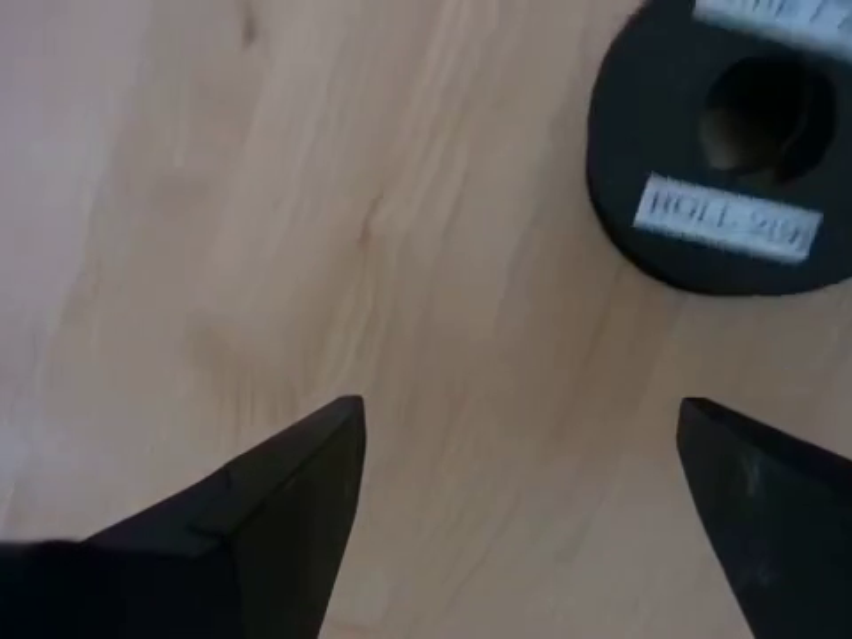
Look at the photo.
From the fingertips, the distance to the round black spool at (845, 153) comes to 0.08m.
